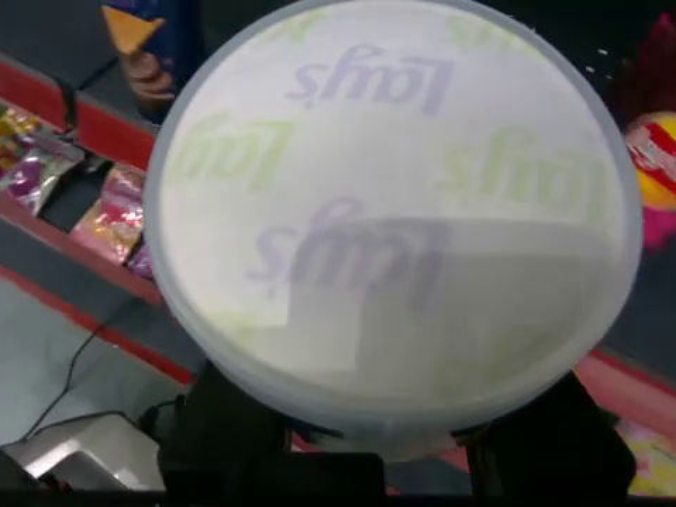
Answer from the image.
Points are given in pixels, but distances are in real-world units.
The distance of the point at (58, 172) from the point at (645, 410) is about 91.7 centimetres.
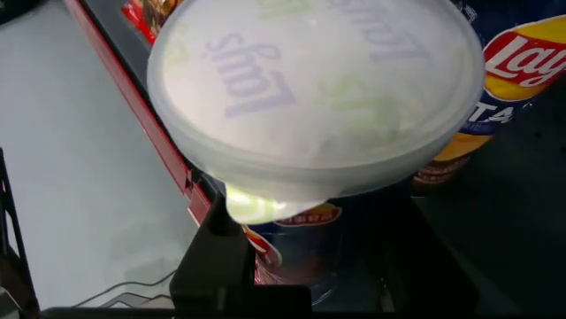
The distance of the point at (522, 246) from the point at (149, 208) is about 123.8 centimetres.
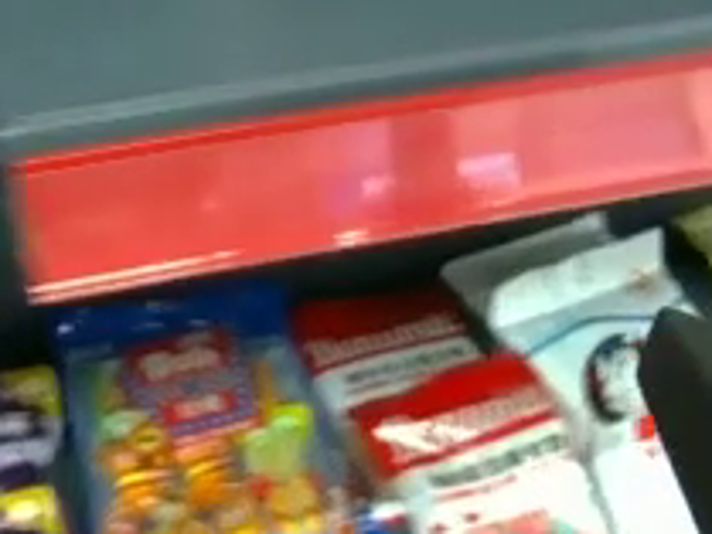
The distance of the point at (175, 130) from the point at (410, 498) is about 44.3 centimetres.
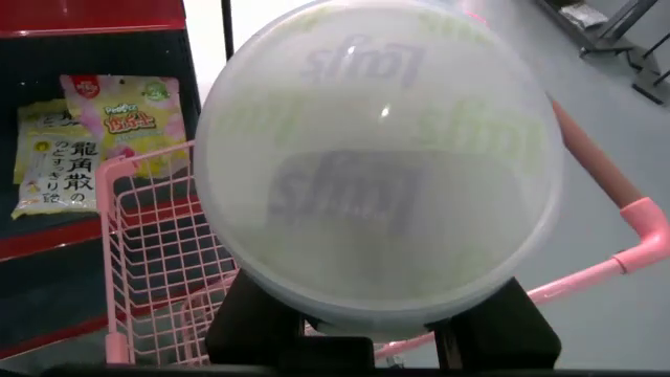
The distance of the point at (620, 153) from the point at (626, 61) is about 99.8 centimetres.
